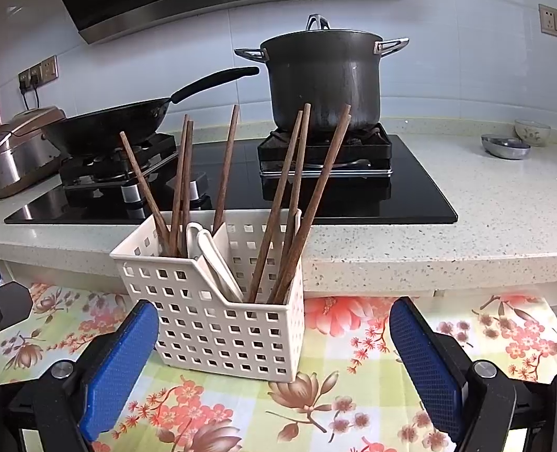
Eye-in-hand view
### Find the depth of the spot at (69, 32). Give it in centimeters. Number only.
78.1

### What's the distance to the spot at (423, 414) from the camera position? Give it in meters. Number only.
0.228

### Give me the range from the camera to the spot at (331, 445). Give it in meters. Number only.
0.217

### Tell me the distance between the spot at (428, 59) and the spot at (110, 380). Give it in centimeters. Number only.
87.9

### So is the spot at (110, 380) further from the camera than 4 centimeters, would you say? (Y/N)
Y

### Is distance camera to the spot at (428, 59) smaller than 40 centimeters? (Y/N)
N

